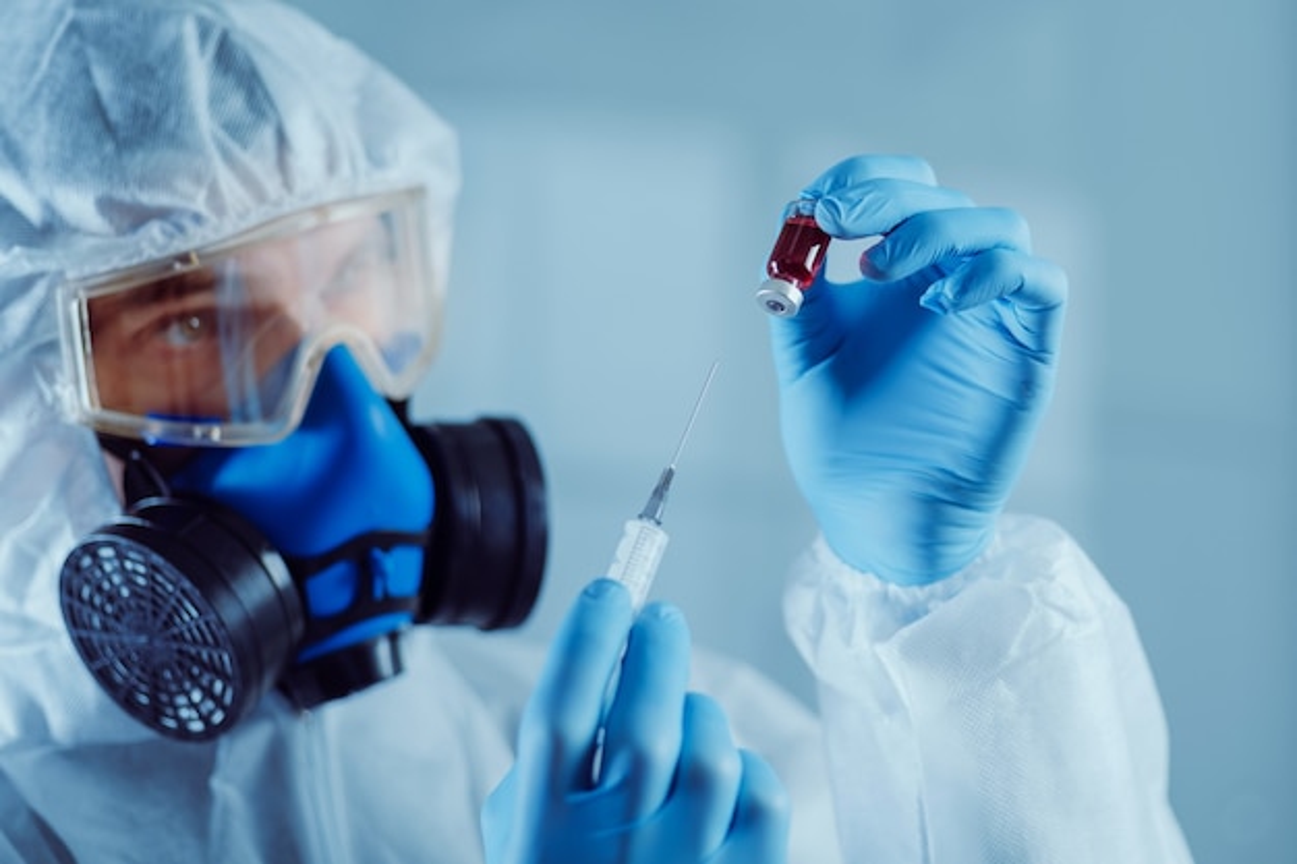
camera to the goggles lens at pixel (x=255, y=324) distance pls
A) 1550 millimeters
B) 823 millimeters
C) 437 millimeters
B
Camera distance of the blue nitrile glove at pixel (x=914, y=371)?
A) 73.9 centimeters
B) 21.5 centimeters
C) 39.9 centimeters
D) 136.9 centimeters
A
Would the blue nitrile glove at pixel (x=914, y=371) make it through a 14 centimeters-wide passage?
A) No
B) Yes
B
